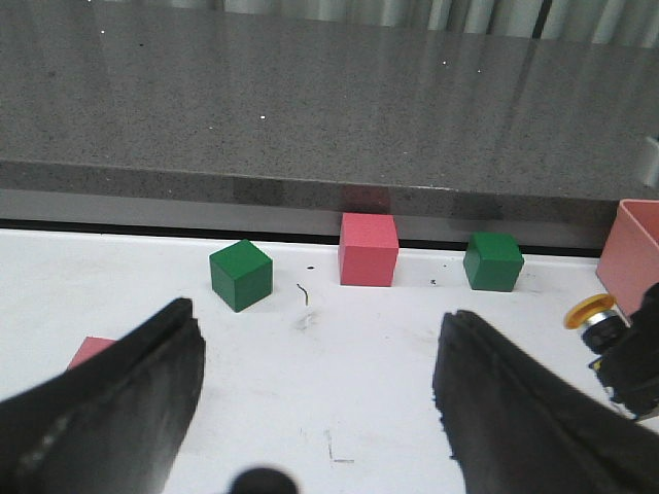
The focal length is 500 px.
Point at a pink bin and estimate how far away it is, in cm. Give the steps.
Pixel: (628, 270)
Edge pixels: (627, 200), (627, 315)
Size in the image = 315 − 200 = 115 px
True size ≈ 12.9 cm
Depth = focal length × true size / size in the image = 500 × 12.9 / 115 = 56.1 cm
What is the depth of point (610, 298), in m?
0.327
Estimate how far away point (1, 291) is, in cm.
53.0
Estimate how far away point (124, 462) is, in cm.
8.0
